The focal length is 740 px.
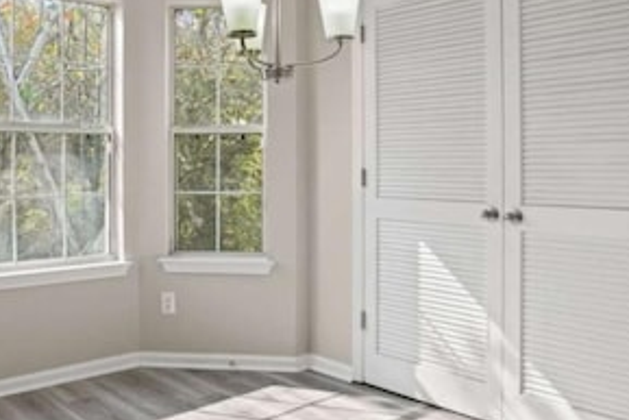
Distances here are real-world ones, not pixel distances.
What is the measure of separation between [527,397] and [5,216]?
8.98ft

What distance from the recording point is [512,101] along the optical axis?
3.43m

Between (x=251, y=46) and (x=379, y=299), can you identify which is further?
(x=379, y=299)

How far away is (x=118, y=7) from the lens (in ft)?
13.7

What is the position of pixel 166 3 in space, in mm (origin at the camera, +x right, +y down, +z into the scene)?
(-883, -1232, 4236)

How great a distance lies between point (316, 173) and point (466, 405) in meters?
1.50

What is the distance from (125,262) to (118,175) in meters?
0.51

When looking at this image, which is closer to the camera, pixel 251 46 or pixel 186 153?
pixel 251 46

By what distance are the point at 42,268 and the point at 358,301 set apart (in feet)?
5.75

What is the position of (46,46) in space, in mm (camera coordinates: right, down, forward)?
(-1502, -915, 3930)

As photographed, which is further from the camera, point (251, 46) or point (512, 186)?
point (512, 186)

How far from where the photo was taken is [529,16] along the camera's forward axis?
3.35m

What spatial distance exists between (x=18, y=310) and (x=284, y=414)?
1.51m

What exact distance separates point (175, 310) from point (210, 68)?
1.46 m

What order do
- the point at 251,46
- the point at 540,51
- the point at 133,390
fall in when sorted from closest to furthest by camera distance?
the point at 251,46 < the point at 540,51 < the point at 133,390

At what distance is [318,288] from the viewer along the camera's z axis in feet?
14.4

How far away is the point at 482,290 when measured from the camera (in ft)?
11.9

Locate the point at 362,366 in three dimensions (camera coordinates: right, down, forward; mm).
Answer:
(247, 857, 4196)

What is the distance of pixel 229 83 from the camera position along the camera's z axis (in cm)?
434

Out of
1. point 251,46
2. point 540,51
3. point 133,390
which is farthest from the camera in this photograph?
point 133,390

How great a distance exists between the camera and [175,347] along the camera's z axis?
14.4 feet

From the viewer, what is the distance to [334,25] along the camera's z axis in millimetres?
2382

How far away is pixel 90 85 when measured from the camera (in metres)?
4.14
